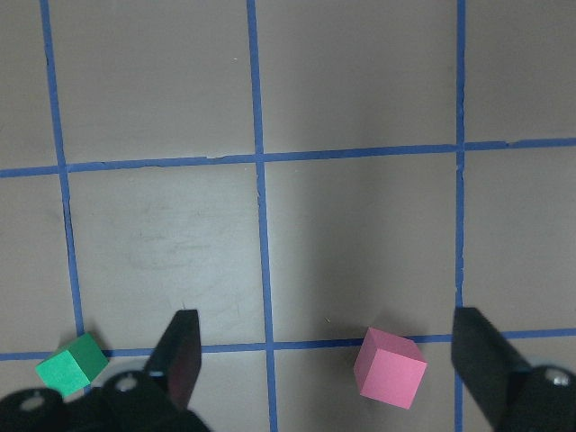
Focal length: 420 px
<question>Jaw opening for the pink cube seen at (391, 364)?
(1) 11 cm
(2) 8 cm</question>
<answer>(2) 8 cm</answer>
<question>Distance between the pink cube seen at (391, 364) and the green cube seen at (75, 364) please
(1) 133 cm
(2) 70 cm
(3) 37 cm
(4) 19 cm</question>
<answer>(3) 37 cm</answer>
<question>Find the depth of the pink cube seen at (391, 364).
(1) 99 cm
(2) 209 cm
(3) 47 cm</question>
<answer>(3) 47 cm</answer>
